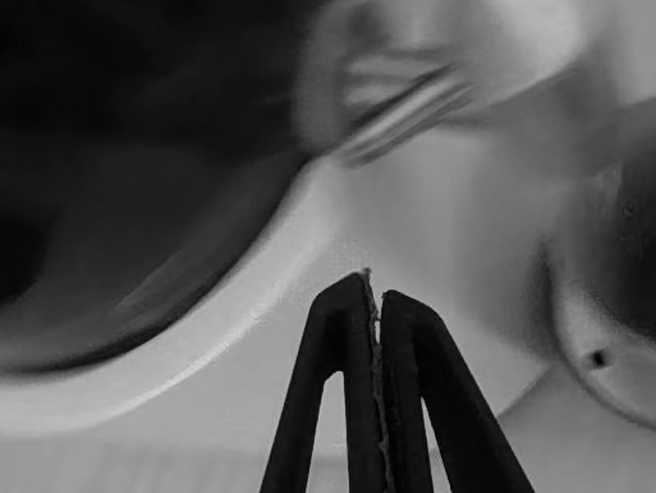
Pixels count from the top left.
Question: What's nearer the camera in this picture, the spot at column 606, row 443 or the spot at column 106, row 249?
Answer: spot at column 106, row 249

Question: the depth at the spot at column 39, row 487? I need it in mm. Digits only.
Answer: 500

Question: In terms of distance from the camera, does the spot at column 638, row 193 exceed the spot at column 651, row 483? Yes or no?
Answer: No

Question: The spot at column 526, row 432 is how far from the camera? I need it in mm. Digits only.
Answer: 381

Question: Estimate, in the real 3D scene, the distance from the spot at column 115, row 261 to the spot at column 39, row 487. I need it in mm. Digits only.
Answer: 380

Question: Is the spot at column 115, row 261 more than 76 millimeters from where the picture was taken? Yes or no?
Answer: Yes

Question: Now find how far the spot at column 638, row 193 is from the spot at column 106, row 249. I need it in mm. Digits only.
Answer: 181

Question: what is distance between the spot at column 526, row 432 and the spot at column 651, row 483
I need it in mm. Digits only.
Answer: 57

